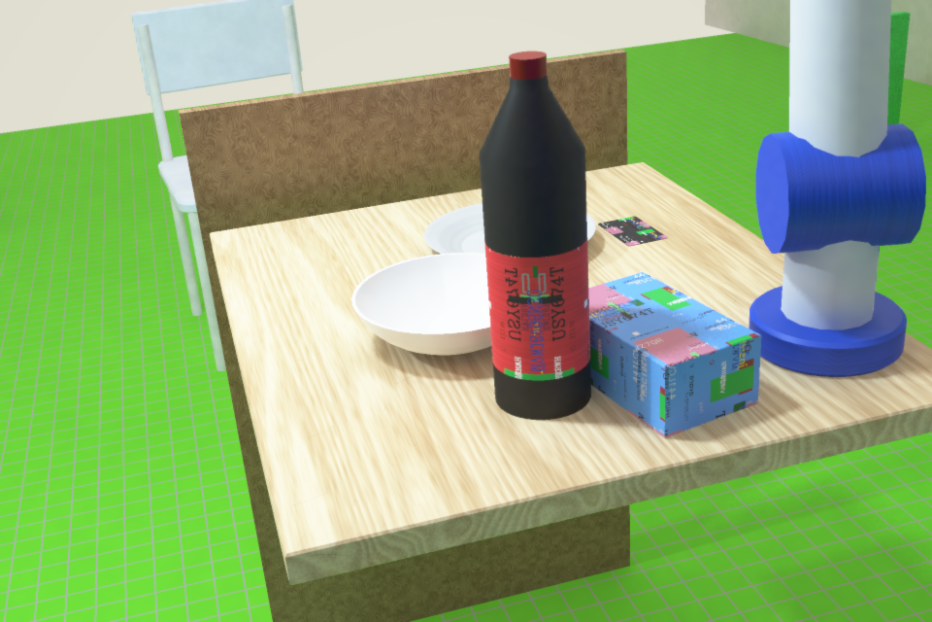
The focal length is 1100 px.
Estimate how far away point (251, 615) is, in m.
1.96
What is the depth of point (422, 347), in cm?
104.4
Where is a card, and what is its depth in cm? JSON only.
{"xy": [632, 230], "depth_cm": 135.5}
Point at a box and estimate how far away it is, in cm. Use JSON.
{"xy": [669, 355], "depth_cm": 91.5}
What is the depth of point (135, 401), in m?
2.71
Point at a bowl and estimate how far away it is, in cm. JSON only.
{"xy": [429, 304], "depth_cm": 118.0}
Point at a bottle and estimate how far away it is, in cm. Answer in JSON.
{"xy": [536, 249], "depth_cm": 89.7}
